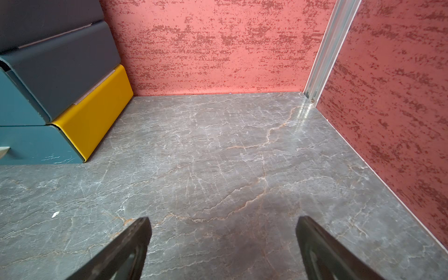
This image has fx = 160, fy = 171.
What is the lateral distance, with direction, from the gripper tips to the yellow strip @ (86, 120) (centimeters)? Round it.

Best guess: 21 cm left.

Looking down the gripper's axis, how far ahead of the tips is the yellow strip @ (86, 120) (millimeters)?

The yellow strip @ (86, 120): 165 mm.

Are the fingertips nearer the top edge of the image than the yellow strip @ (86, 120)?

No.

